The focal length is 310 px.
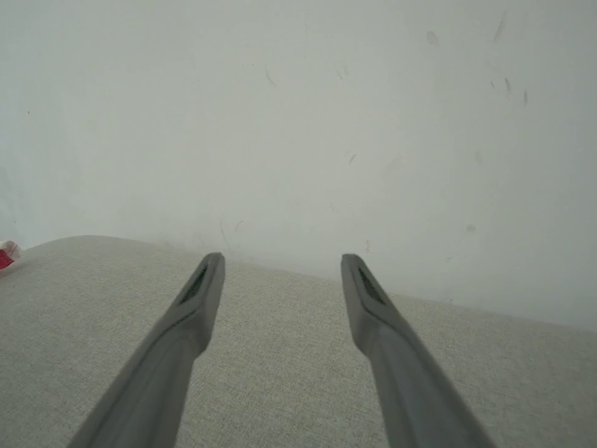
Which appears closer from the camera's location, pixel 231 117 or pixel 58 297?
pixel 58 297

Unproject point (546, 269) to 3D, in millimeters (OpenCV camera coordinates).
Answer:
(294, 54, 370)

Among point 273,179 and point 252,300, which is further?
point 273,179

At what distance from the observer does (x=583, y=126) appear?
0.301 meters

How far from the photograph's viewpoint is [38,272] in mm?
376

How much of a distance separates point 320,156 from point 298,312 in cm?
21.7

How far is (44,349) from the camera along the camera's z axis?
9.72 inches

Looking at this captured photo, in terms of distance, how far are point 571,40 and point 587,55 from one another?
0.065ft

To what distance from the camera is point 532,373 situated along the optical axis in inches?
9.46

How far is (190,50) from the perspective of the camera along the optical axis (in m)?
0.430

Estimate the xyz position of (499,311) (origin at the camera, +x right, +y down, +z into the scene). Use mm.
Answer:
(265, 115, 412)

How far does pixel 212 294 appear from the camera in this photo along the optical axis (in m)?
0.090

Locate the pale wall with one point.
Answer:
(291, 125)

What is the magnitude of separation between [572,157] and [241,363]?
378 millimetres

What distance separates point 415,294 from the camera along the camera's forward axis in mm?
452

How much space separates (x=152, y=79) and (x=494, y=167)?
505 mm

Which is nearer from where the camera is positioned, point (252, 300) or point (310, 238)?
point (252, 300)

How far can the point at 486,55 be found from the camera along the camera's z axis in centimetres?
30.7
